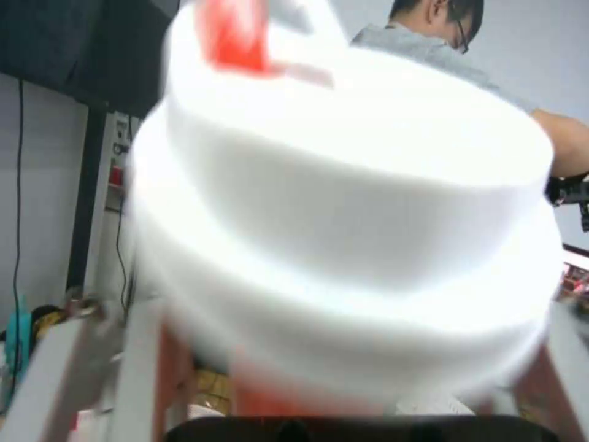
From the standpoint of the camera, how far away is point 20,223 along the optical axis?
0.768 metres

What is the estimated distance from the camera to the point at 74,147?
93.5cm

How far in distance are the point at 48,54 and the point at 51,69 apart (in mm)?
23

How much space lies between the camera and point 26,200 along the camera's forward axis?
77.9 cm

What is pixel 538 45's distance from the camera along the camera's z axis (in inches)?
84.41

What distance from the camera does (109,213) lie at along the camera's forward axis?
53.44 inches

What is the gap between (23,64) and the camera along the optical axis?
0.503 meters

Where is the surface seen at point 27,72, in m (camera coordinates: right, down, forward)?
(-0.463, -0.193, 0.515)

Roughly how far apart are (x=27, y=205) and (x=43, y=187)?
0.204ft

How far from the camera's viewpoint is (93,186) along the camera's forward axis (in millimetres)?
1040

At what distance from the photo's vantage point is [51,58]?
56.1cm

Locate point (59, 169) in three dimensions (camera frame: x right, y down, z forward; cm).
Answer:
(-70.4, -11.6, 88.5)

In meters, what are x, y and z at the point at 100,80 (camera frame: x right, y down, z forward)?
(-0.482, -0.262, 0.737)

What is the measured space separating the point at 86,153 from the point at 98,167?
5.4 cm

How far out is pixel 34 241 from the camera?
0.836 metres
